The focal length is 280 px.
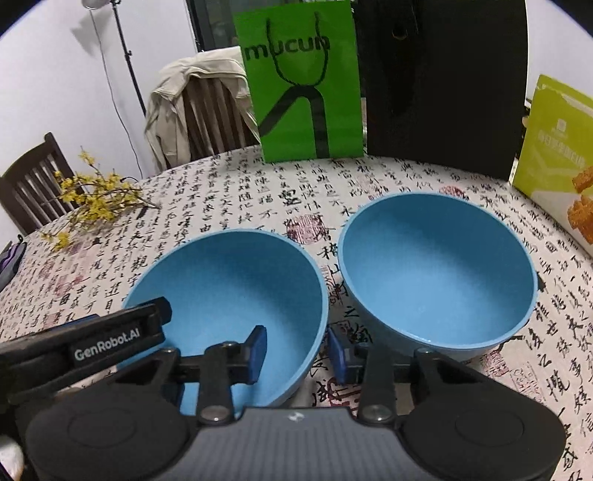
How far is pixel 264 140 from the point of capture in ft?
1.457

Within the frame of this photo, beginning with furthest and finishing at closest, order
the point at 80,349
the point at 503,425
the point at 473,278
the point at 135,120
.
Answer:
the point at 135,120
the point at 473,278
the point at 80,349
the point at 503,425

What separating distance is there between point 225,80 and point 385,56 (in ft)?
2.779

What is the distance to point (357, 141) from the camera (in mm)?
425

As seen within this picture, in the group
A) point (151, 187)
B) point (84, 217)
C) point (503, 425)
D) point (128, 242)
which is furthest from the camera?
point (151, 187)

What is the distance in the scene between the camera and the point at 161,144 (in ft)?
3.326

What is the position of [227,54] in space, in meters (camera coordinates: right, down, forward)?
(-0.281, -0.850, 0.829)

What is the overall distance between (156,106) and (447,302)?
1.206 meters

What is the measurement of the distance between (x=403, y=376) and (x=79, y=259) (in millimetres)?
510

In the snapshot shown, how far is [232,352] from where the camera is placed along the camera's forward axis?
97 mm

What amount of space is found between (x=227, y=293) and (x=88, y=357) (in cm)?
15.2

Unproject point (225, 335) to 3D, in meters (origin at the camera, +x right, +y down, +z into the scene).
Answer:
(-0.058, 0.055, 0.216)

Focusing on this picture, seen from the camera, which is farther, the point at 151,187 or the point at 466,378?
the point at 151,187

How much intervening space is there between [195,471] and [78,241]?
1.872 feet

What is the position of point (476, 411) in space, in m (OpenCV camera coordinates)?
(0.042, 0.034, 0.048)

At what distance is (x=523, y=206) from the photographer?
305mm

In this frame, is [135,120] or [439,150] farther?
[135,120]

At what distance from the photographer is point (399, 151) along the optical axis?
1.366 ft

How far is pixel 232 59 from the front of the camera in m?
0.828

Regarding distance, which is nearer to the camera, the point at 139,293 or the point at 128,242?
the point at 139,293

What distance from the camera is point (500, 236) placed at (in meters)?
0.186

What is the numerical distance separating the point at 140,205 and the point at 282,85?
33.2 centimetres

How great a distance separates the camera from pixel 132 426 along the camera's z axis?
44 mm
